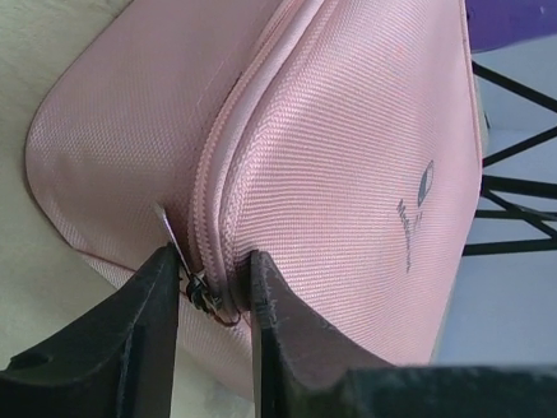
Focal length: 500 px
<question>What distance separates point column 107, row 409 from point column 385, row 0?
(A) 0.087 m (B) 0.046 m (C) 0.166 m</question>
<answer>C</answer>
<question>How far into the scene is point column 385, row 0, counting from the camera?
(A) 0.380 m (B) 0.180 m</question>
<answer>B</answer>
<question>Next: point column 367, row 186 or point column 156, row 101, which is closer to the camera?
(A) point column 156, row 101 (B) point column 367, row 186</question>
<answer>A</answer>
